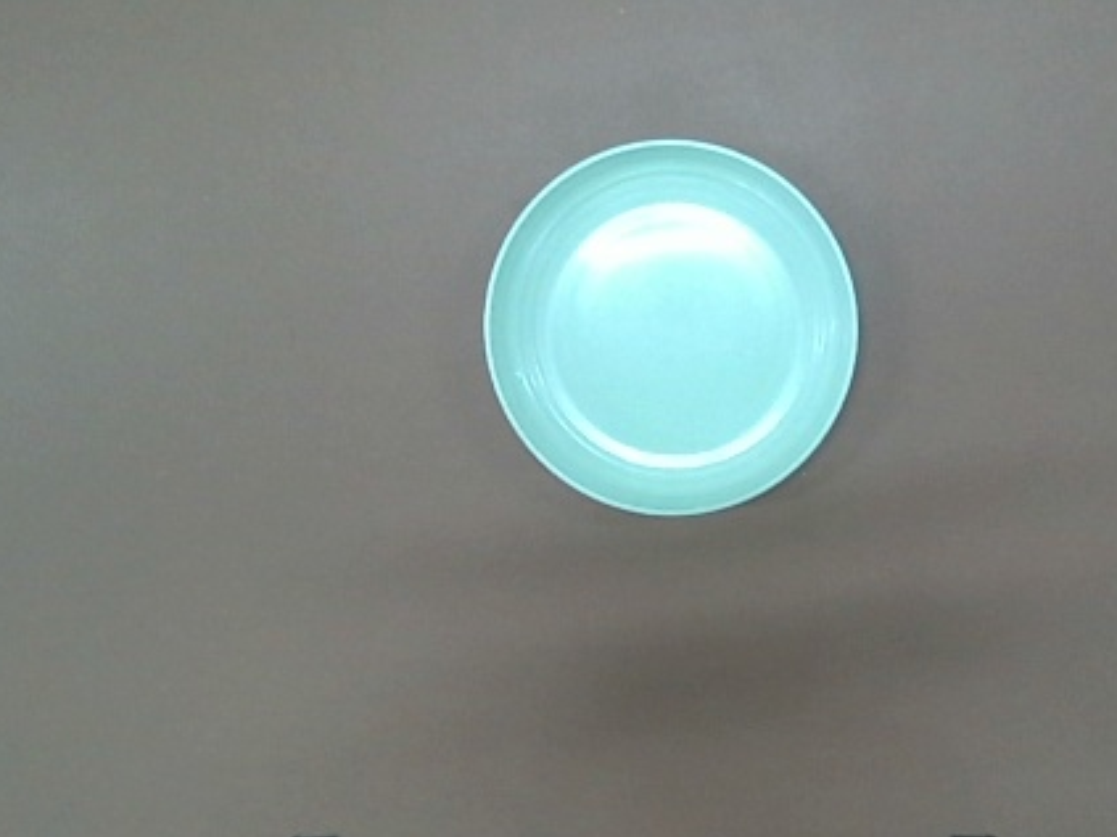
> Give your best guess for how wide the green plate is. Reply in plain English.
Just about 0.197 meters.
